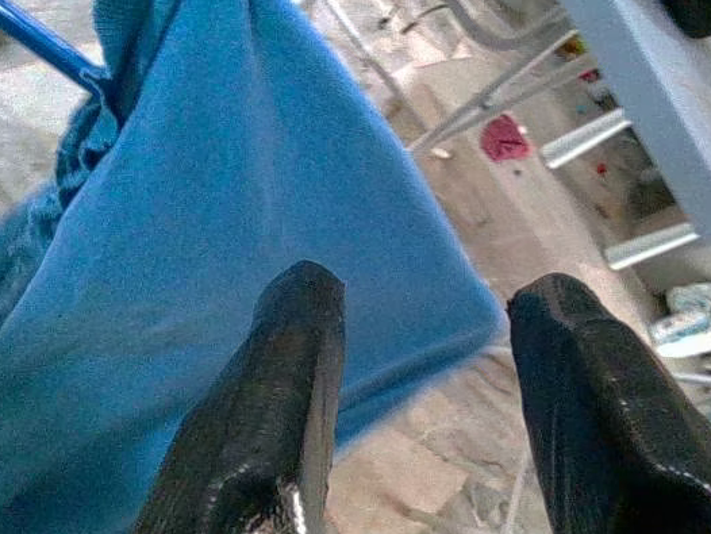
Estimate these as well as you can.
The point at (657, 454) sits 5.5 cm from the camera.
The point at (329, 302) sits 8.6 cm from the camera.
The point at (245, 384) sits 6.5 cm from the camera.
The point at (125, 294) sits 15.9 cm from the camera.
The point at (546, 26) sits 86.4 cm from the camera.
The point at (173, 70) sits 13.4 cm from the camera.
